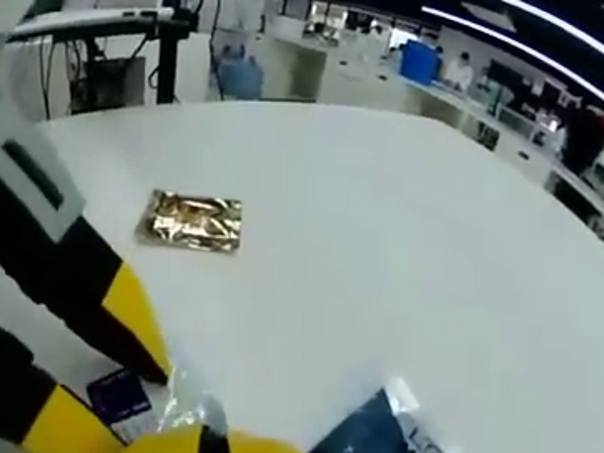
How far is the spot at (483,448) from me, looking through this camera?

about 13.4 cm

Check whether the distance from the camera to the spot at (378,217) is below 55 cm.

yes

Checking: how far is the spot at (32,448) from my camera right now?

about 5.1 cm

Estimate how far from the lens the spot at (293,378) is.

about 14.2 cm

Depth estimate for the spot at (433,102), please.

about 261.1 cm

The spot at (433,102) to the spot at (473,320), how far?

about 280.8 cm

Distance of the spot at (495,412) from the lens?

about 15.5 cm

